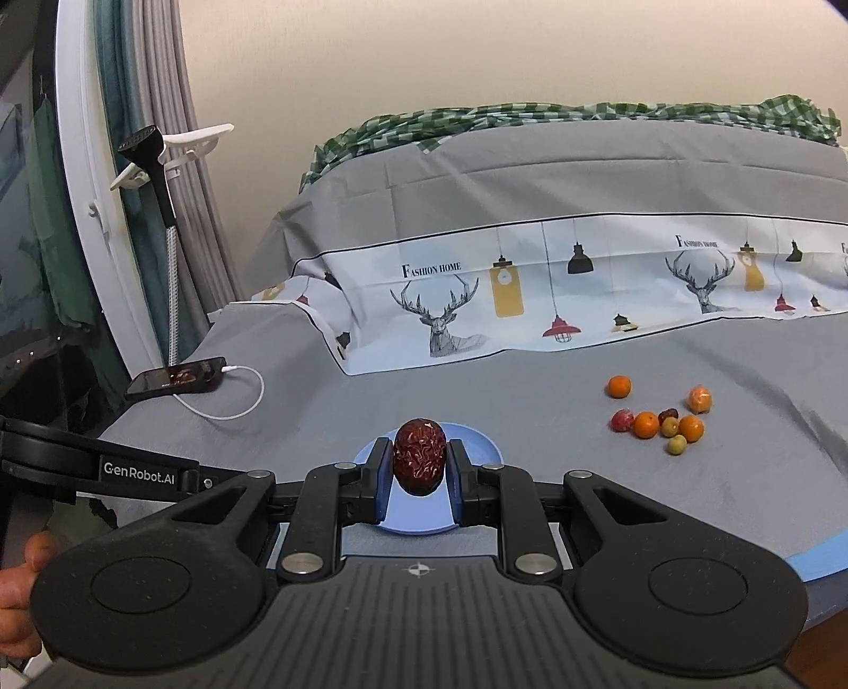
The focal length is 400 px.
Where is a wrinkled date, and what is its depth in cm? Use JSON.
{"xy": [419, 456], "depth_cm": 12.9}
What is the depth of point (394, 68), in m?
0.84
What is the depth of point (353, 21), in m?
0.79
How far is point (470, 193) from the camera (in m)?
0.80
